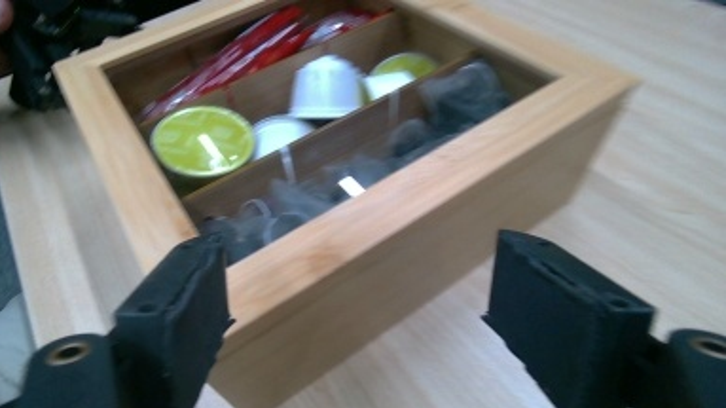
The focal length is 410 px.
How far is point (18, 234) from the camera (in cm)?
28.9
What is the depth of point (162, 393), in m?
0.07
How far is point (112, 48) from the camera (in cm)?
25.7
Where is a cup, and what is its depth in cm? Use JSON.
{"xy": [328, 93], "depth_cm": 23.9}
